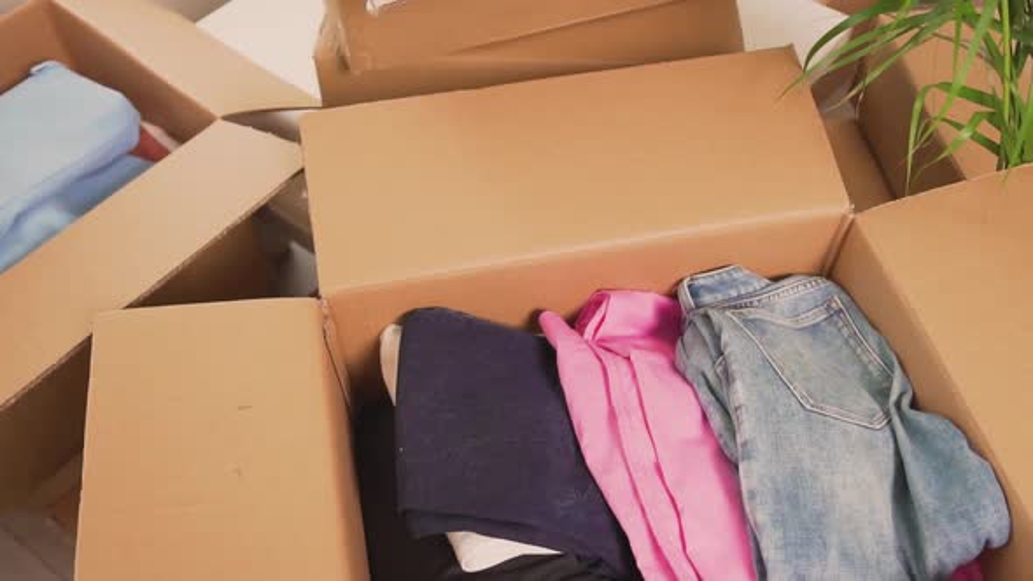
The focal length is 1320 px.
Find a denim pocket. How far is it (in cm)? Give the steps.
Position in the image: (823, 361)
Opposite edges: (743, 308), (888, 415)
Size in the image = √((888 − 743)² + (415 − 308)²) = 180 px
True size ≈ 16.0 cm
Depth = focal length × true size / size in the image = 1320 × 16.0 / 180 = 117.3 cm
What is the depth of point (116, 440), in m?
1.07
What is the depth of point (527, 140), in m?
1.22
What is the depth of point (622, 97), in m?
1.25
